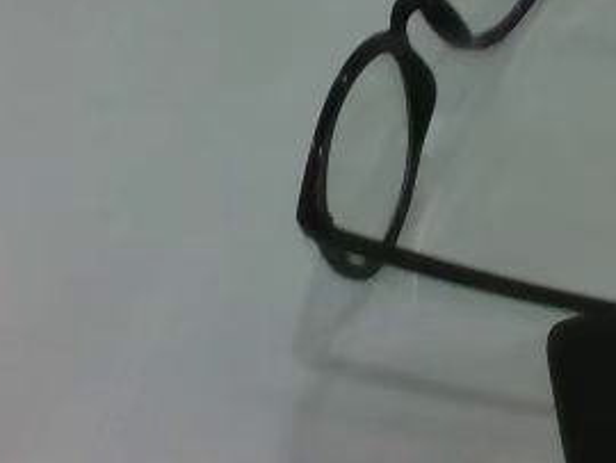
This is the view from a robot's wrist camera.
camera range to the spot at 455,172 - 37.5cm.
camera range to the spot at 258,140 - 40.4cm.
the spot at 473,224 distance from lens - 36.3cm.
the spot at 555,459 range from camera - 31.9cm.
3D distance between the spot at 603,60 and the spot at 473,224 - 6.2cm.
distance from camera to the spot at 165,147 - 41.5cm.
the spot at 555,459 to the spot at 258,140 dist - 13.6cm.
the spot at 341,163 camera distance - 38.9cm.
